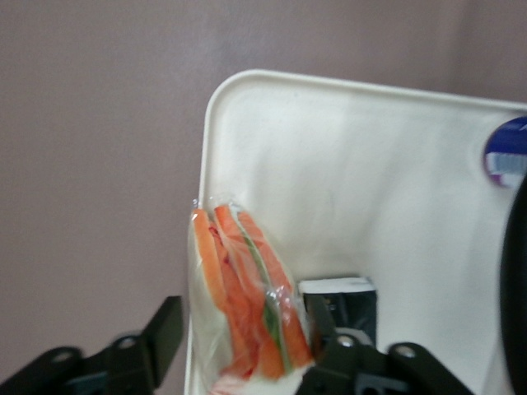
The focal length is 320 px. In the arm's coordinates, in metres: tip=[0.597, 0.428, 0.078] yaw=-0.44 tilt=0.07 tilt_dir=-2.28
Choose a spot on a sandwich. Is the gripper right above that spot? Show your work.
Sandwich: pixel (247, 304)
Going straight down, the gripper lands at: (247, 306)
Offset right in the image ≈ 0.000 m
Offset up in the image ≈ 0.002 m
Image right, in the arm's axes = (cos(yaw), sin(yaw)) = (cos(-0.44), sin(-0.44)) = (0.905, -0.426)
Image up, in the arm's axes = (-sin(yaw), cos(yaw)) = (0.426, 0.905)
Move = offset right · image right + offset up · image up = 0.000 · (0.905, -0.426) + 0.002 · (0.426, 0.905) = (0.001, 0.002) m
Goal = tip + move = (0.597, 0.428) + (0.001, 0.002) = (0.598, 0.430) m
Length of the move = √(0.001² + 0.002²) = 0.002 m
Lined up (within 0.02 m)? 0.002 < 0.02, so yes
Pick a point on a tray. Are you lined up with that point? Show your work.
Tray: pixel (370, 180)
Going straight down, the gripper lands at: (247, 306)
Offset right in the image ≈ 0.082 m
Offset up in the image ≈ 0.049 m
Image right, in the arm's axes = (cos(yaw), sin(yaw)) = (cos(-0.44), sin(-0.44)) = (0.905, -0.426)
Image up, in the arm's axes = (-sin(yaw), cos(yaw)) = (0.426, 0.905)
Move = offset right · image right + offset up · image up = 0.082 · (0.905, -0.426) + 0.049 · (0.426, 0.905) = (0.095, 0.009) m
Goal = tip + move = (0.597, 0.428) + (0.095, 0.009) = (0.692, 0.437) m
Length of the move = √(0.095² + 0.009²) = 0.095 m
Lined up (within 0.02 m)? 0.095 ≥ 0.02, so no
